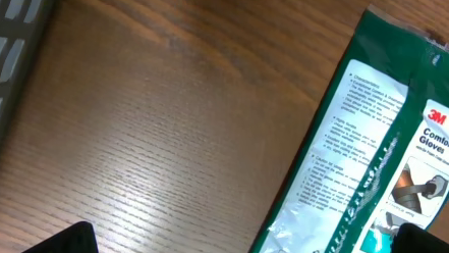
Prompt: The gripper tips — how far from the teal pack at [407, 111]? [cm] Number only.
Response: 21.0

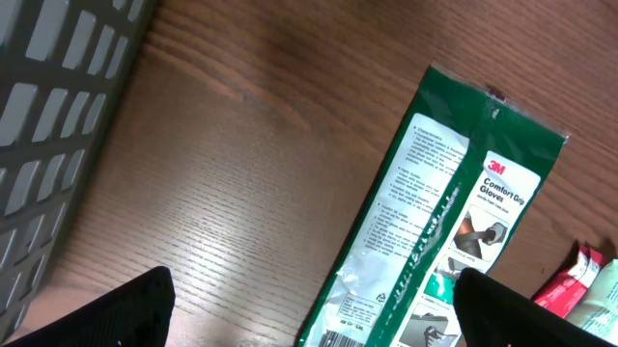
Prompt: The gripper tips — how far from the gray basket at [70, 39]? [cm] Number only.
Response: 14.5

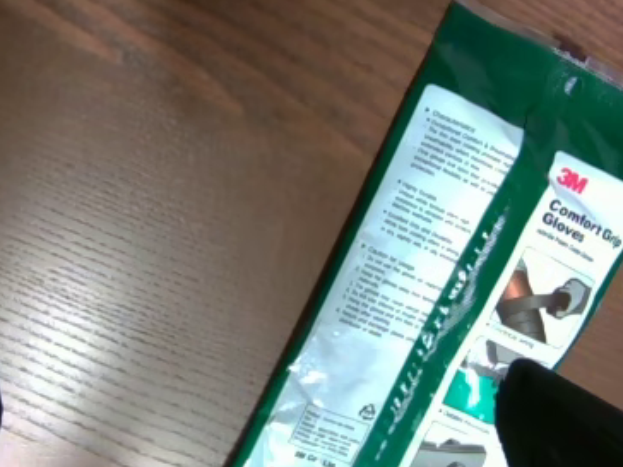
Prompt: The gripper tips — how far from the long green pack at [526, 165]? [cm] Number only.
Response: 21.0

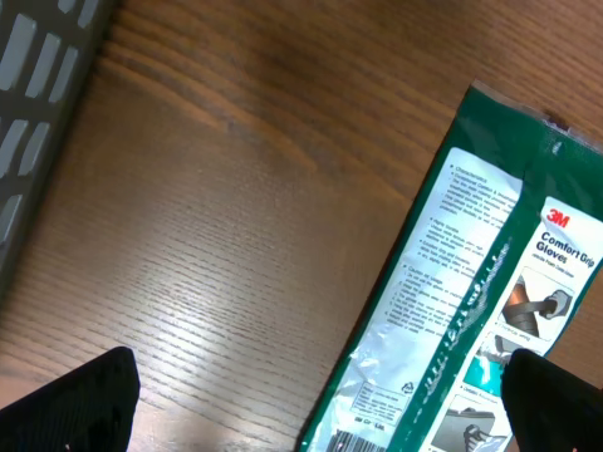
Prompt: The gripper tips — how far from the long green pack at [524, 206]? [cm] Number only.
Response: 20.9

